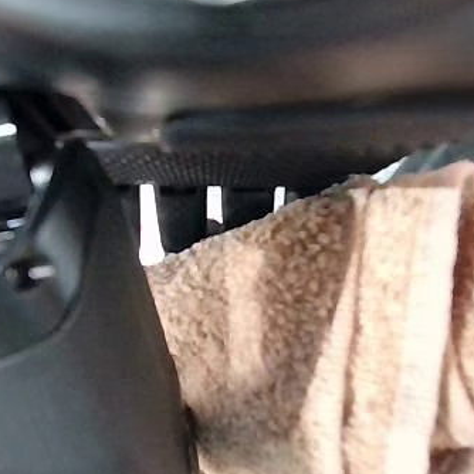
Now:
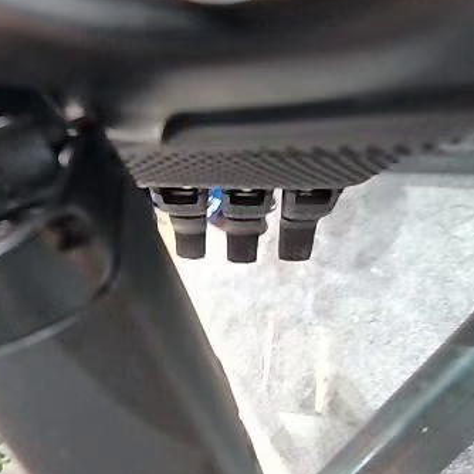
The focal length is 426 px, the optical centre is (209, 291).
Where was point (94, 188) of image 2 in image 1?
on the gripper
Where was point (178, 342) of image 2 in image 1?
on the gripper
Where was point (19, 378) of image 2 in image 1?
on the gripper
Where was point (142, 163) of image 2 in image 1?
on the gripper
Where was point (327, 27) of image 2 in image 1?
on the gripper
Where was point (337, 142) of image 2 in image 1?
on the gripper
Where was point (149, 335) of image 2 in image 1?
on the gripper
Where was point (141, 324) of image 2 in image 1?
on the gripper
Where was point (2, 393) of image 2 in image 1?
on the gripper
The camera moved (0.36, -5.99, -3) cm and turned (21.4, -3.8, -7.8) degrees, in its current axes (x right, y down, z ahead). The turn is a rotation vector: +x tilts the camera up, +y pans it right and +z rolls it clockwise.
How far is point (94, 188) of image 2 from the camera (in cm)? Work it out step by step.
In image 1: it moves with the camera, so can't triangulate
Depth by eye ≈ 5.4 cm
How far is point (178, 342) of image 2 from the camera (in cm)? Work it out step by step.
In image 1: it moves with the camera, so can't triangulate
Depth by eye ≈ 7.8 cm
